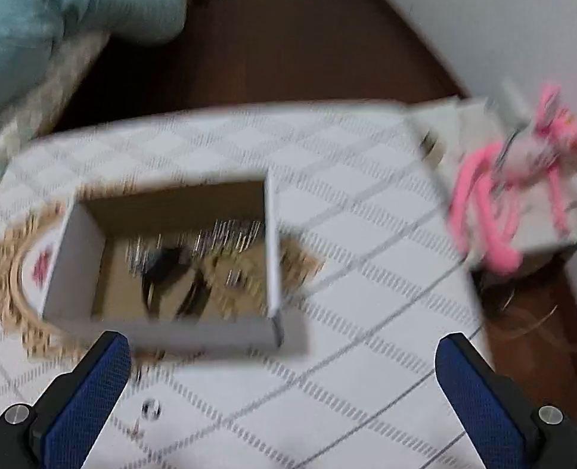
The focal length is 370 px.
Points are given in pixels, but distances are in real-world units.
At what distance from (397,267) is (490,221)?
1.284 feet

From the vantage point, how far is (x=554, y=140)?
590mm

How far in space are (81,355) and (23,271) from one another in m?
0.134

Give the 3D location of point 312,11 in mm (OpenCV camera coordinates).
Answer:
(126, -1154, 1648)

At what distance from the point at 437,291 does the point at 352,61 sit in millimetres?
1270

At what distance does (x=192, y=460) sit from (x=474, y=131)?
0.838 m

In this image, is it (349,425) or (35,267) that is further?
(35,267)

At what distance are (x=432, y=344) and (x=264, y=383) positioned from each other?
0.137 meters

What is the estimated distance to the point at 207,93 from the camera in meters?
1.231

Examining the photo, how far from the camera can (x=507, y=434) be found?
0.204 ft

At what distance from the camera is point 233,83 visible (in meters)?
1.265

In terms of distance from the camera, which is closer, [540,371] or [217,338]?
[217,338]

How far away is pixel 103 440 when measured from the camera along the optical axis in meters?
0.233

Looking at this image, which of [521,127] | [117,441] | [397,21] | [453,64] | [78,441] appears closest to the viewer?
[78,441]

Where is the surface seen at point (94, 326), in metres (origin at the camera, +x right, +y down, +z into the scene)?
(-0.137, 0.065, 0.229)

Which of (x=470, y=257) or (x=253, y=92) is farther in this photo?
(x=253, y=92)

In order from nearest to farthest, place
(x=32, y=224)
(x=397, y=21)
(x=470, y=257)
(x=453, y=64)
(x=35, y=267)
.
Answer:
(x=35, y=267), (x=32, y=224), (x=470, y=257), (x=453, y=64), (x=397, y=21)

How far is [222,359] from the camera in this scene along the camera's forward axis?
0.275 meters

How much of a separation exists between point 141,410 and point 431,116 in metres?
0.805

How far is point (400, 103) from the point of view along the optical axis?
1.171 metres

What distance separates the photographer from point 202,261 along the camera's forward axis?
31.9 cm

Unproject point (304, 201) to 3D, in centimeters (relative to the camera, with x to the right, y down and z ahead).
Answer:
(1.6, -3.3, 36.1)

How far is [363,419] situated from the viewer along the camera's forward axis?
24.4 centimetres
